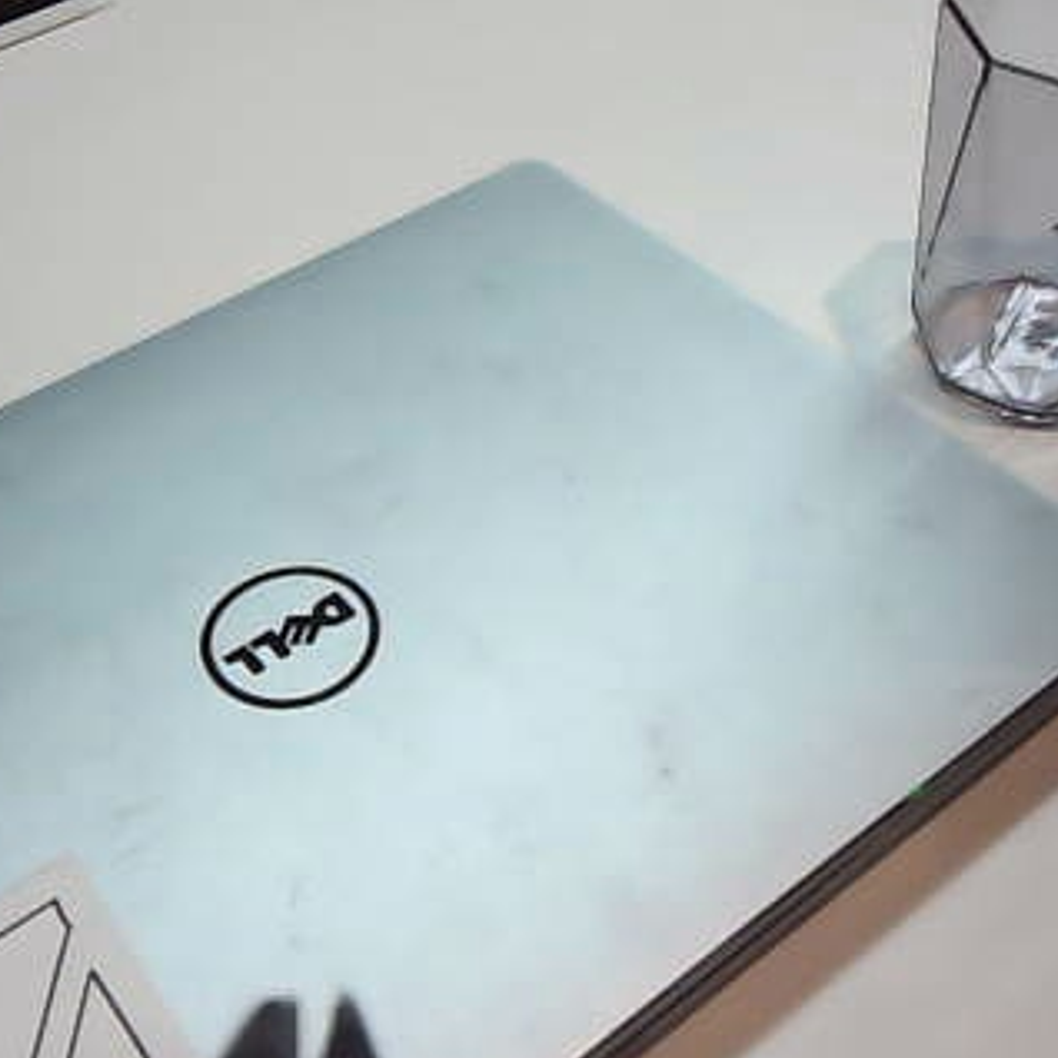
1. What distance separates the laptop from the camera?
It's 337 millimeters away.
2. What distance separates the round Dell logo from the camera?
It's 338 millimeters away.
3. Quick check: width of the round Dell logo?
My estimate is 39 millimeters.
